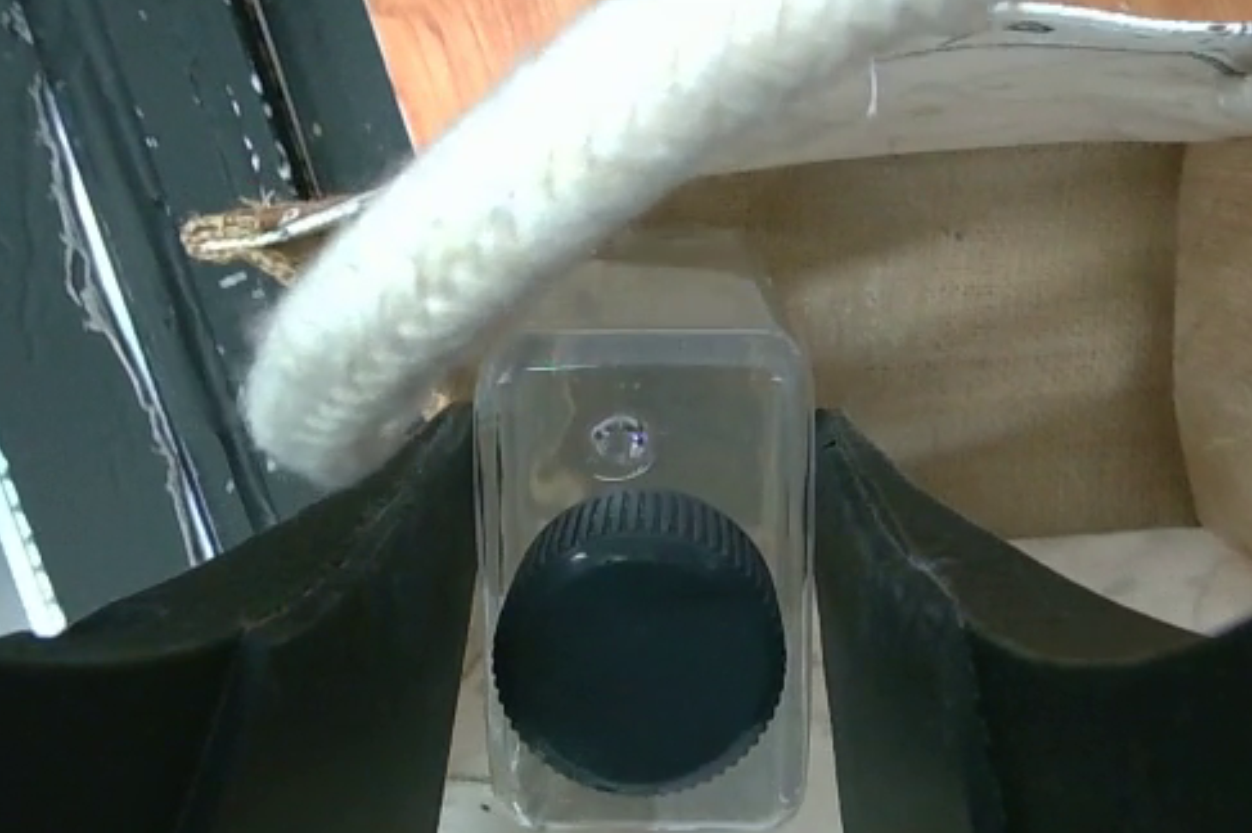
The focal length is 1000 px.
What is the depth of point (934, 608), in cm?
7.7
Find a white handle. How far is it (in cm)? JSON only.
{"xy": [489, 191], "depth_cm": 9.2}
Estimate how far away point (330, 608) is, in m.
0.08
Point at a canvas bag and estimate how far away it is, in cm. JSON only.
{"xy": [1124, 271], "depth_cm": 28.4}
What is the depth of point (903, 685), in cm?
7.6
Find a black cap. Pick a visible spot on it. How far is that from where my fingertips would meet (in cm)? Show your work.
Where the fingertips would meet: pixel (648, 434), depth ~ 14.9 cm
Black cap: pixel (638, 636), depth ~ 11.0 cm
Forward = object depth - fingertip depth = 11.0 - 14.9 = -3.9 cm
Right of the fingertips ~ 0.1 cm
Down from the fingertips ~ 1.7 cm
Straight-line distance = sqrt(forward**2 + right**2 + down**2) = sqrt((-3.9)**2 + 0.1**2 + 1.7**2) = 4.3 cm
